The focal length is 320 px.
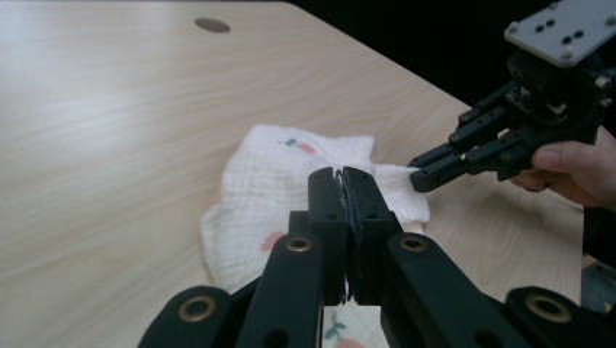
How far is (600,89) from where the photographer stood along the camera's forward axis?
186 mm

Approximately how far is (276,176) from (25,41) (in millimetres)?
282

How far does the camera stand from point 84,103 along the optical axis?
10.11 inches

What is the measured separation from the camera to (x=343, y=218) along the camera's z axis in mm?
81

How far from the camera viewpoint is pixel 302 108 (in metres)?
0.354

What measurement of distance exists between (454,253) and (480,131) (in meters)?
0.101

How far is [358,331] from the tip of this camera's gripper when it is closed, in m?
0.115

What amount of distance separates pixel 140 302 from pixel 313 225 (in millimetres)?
134

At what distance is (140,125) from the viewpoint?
257 millimetres

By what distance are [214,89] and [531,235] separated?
0.348 metres

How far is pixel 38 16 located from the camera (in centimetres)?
33.1

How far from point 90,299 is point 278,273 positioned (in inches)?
5.79

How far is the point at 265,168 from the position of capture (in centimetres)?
23.2

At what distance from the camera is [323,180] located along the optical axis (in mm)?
104

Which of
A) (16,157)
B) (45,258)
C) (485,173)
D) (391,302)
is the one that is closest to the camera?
(391,302)

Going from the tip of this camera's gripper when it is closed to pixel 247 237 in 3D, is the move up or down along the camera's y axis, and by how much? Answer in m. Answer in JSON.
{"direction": "down", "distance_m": 0.032}

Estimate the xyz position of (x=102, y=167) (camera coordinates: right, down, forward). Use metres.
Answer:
(-0.142, -0.005, 0.217)

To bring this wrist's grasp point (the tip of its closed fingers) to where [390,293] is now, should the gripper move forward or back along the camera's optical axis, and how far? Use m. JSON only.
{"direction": "back", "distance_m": 0.040}

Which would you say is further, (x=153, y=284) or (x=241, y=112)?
(x=241, y=112)

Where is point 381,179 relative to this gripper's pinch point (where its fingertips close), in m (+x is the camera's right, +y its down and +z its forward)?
(0.048, -0.004, 0.135)

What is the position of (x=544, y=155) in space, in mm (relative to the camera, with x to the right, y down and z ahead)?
(169, -13, 225)

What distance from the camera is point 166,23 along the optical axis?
407 mm

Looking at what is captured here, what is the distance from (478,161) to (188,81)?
0.919ft

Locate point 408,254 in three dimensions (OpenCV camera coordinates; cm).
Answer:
(2.2, 1.7, 6.7)

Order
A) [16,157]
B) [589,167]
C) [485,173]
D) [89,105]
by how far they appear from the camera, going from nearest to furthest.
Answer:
[16,157]
[589,167]
[89,105]
[485,173]

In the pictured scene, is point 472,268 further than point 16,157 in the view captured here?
Yes

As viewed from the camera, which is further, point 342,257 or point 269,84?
point 269,84
